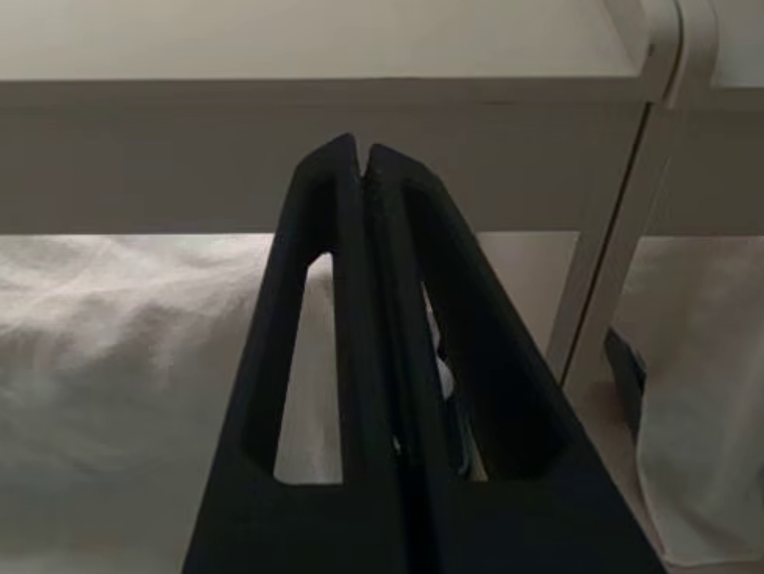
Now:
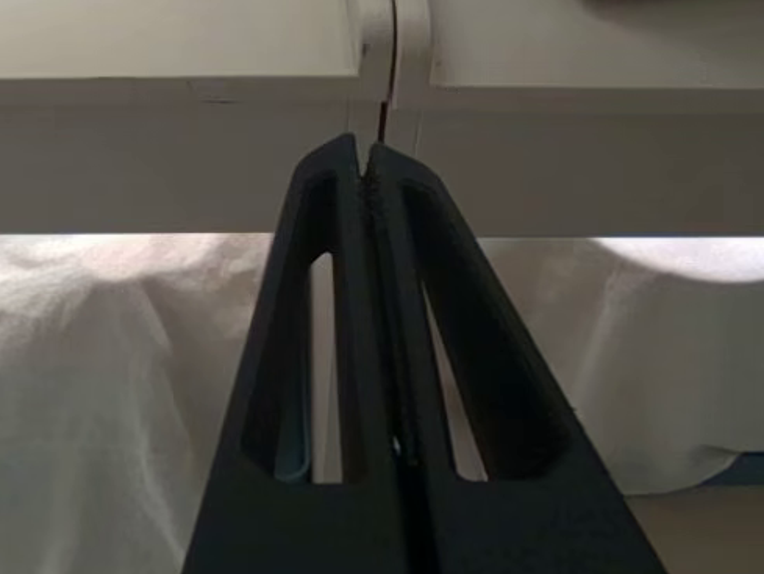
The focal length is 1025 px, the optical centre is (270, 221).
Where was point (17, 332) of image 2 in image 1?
[195, 331]
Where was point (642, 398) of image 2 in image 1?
out of view
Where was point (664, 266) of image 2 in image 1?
out of view
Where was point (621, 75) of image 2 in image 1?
out of view
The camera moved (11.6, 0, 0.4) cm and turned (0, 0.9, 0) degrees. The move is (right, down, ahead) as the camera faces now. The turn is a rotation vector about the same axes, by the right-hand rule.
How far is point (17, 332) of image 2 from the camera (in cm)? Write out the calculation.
In image 1: (195, 331)
Lens distortion: small
Corrected for the turn = (195, 331) rotated by (0, -0.9, 0) degrees = (179, 331)
Parallax in x = 179 − 17 = 162 px
Pixels from centre = 179 − 270 = -91 px
Depth = (focal length × move right − pixels from centre × move ahead) ÷ parallax = (1025 × 11.6 − (-91) × 0.4) ÷ 162 = (11890 − (-36.4)) ÷ 162 = 11926.4 ÷ 162 = 73.6 cm
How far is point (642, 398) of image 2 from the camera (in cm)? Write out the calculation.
In image 1: out of view, so can't triangulate
Depth by eye ≈ 76.9 cm
